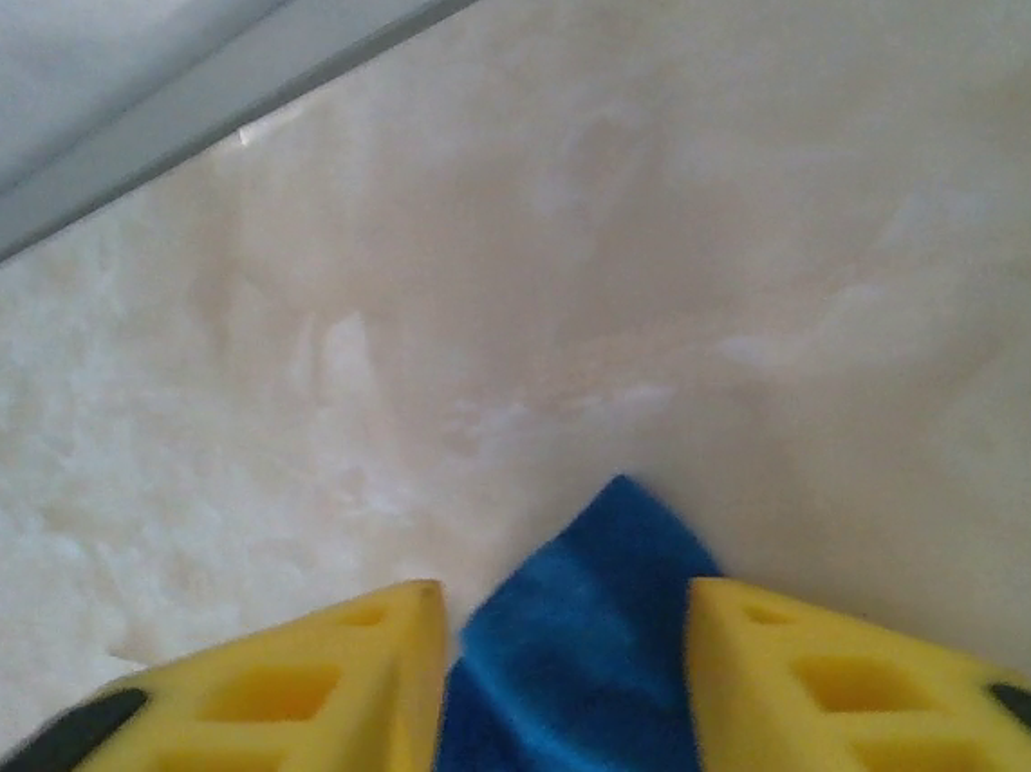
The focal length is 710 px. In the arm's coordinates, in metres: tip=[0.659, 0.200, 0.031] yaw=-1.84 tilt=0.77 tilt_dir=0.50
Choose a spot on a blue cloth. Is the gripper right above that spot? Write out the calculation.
Blue cloth: pixel (564, 682)
Going straight down, the gripper lands at: (589, 606)
Offset right in the image ≈ -0.003 m
Offset up in the image ≈ -0.011 m
Image right, in the arm's axes = (cos(yaw), sin(yaw)) = (cos(-1.84), sin(-1.84)) = (-0.266, -0.964)
Image up, in the arm's axes = (-sin(yaw), cos(yaw)) = (0.964, -0.266)
Move = offset right * image right + offset up * image up = -0.003 * (-0.266, -0.964) + (-0.011) * (0.964, -0.266) = (-0.010, 0.006) m
Goal = tip + move = (0.659, 0.200) + (-0.010, 0.006) = (0.649, 0.206) m
Distance to move = sqrt((-0.010)^2 + 0.006^2) = 0.012 m
Lined up (within 0.02 m)? 0.012 < 0.02, so yes
